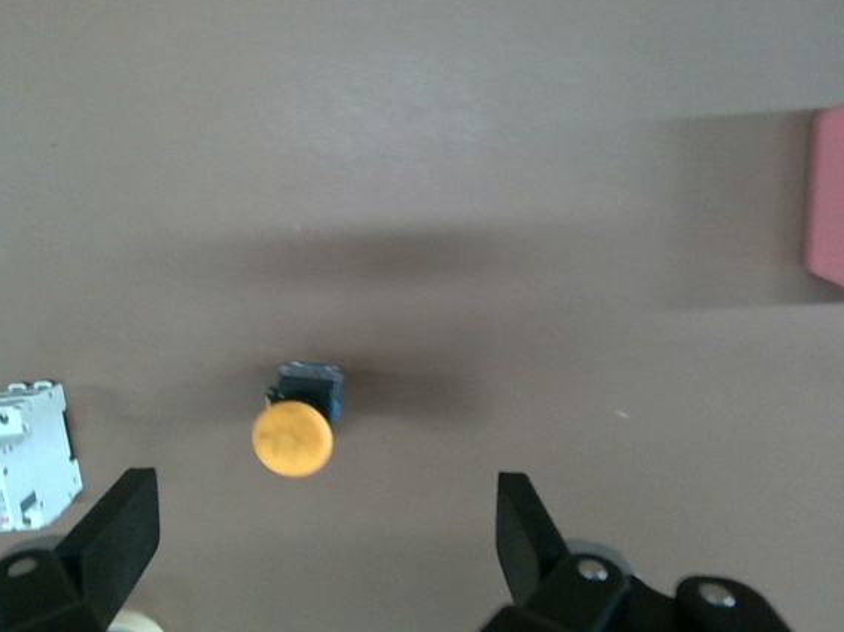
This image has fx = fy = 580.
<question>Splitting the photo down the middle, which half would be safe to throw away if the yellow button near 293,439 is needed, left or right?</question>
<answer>right</answer>
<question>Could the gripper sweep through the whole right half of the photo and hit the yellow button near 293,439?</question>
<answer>no</answer>
